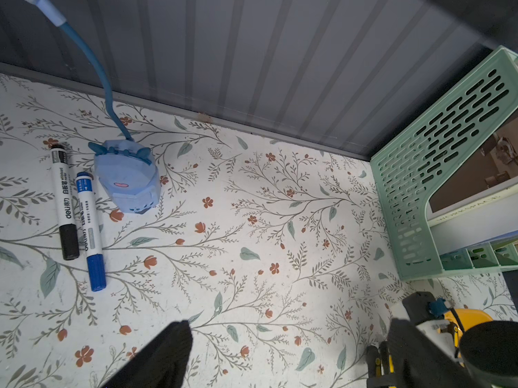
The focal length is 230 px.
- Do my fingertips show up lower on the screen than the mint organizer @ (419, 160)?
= yes
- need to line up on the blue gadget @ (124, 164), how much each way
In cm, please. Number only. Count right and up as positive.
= -16.8, +1.1
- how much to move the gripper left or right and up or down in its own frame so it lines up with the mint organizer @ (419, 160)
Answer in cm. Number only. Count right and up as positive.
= +24.0, -4.0
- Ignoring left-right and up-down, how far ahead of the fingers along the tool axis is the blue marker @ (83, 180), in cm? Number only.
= 20.8
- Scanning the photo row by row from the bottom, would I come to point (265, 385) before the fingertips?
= yes
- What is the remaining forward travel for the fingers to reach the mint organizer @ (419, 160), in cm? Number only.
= 34.2
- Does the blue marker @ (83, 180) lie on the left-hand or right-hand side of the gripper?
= left
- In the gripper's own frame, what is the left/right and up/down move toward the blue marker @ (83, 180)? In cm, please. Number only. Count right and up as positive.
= -25.3, -2.1
